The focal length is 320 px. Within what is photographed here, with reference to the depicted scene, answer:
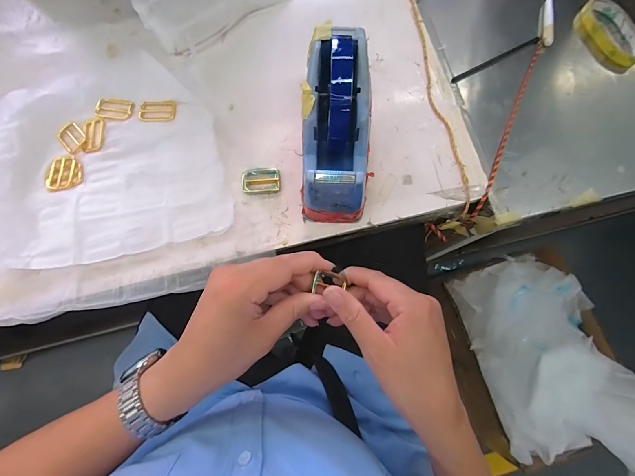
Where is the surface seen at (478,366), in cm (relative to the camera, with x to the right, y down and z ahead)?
(36.4, 28.8, 72.3)

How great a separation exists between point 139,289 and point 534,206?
48.3 centimetres

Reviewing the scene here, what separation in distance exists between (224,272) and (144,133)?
0.27 m

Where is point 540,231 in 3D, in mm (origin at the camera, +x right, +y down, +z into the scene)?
(713, -23, 1002)

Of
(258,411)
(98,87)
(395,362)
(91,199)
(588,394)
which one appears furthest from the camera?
(588,394)

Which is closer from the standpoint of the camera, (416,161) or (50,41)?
(416,161)

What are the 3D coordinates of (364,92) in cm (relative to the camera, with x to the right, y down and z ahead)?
(5.1, -15.6, 33.4)

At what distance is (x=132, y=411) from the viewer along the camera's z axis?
0.885ft

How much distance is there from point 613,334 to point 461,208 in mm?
1686

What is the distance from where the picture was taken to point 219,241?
1.259ft

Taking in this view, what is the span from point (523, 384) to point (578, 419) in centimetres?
14.3

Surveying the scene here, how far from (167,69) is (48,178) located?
0.20m

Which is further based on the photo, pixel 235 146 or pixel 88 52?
pixel 88 52

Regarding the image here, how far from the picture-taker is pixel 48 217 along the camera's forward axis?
1.276ft

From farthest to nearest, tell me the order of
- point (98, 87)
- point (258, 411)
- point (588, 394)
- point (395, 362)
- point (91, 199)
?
1. point (588, 394)
2. point (98, 87)
3. point (91, 199)
4. point (258, 411)
5. point (395, 362)

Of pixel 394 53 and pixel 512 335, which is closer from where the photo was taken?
pixel 394 53

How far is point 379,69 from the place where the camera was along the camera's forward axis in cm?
43.4

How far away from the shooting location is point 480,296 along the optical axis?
0.76 metres

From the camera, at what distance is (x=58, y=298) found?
0.36 meters

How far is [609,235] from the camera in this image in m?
1.48

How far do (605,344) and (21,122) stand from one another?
115.8cm

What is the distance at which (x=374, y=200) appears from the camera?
39.4 cm

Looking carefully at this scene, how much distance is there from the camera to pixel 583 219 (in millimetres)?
978
